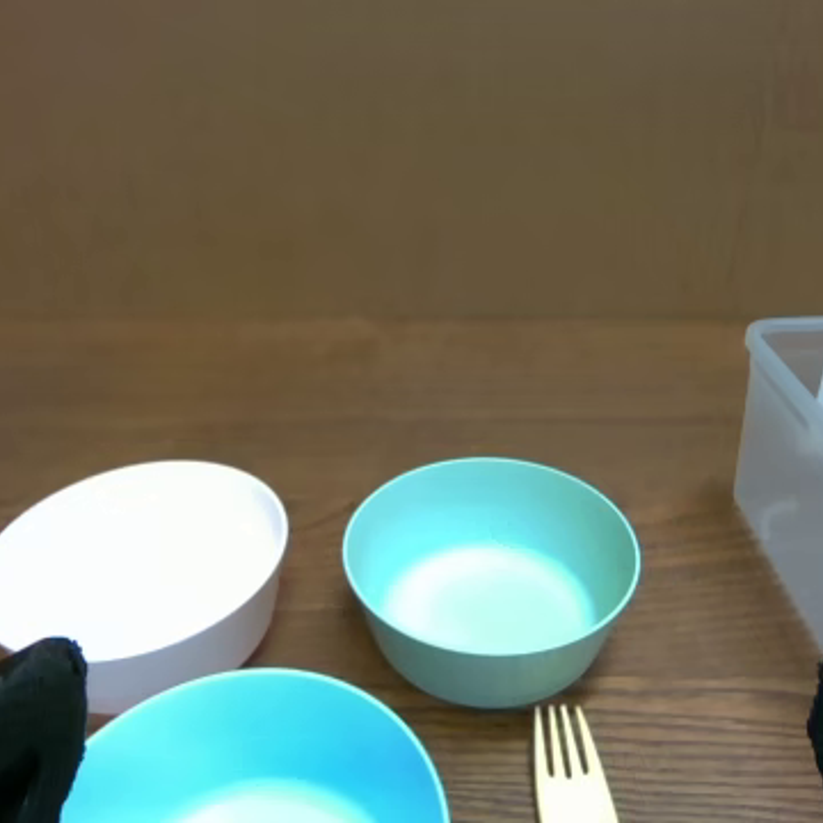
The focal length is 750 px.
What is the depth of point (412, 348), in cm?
56.5
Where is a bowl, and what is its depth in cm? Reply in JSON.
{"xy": [490, 552], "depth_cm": 35.5}
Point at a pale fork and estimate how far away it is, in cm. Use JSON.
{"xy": [572, 757], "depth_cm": 26.5}
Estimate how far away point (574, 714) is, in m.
0.286
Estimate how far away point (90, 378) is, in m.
0.521
